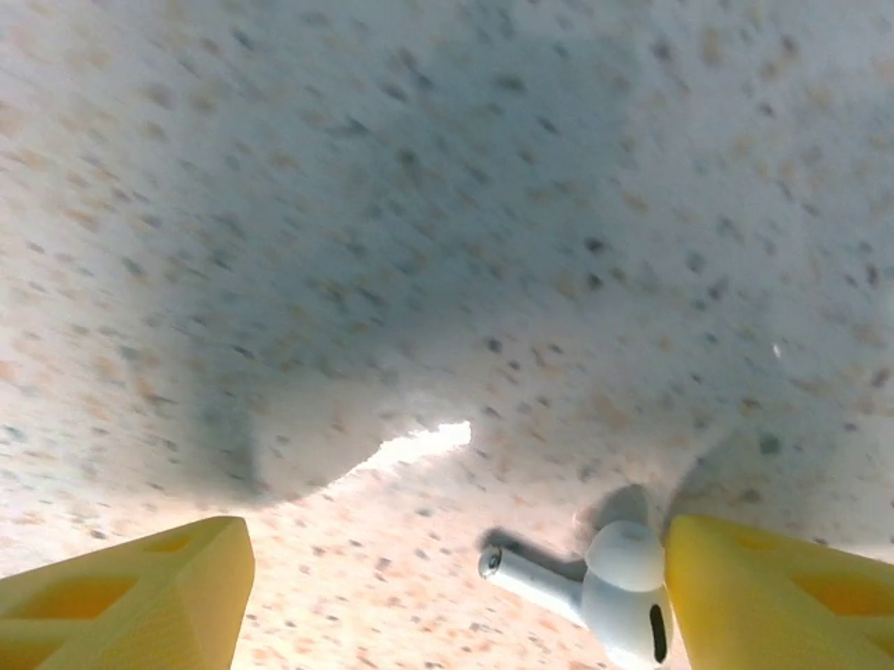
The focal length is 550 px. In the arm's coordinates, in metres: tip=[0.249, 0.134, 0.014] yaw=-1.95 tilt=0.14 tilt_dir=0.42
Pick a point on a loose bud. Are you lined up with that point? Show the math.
Loose bud: at (623, 593)
Spot straight below the gripper: (460, 519)
Gap right in the picture ≈ 0.028 m
Gap up in the picture ≈ -0.007 m
Picture right, in the arm's axes = (cos(yaw), sin(yaw)) = (cos(-1.95), sin(-1.95)) = (-0.370, -0.929)
Picture up, in the arm's axes = (-sin(yaw), cos(yaw)) = (0.929, -0.370)
Move = gap right × picture right + gap up × picture up = 0.028 × (-0.370, -0.929) + (-0.007) × (0.929, -0.370) = (-0.017, -0.023) m
Target = tip + move = (0.249, 0.134) + (-0.017, -0.023) = (0.232, 0.111) m
Distance to move = √((-0.017)² + (-0.023)²) = 0.029 m
Lined up (within 0.02 m)? 0.029 ≥ 0.02, so no
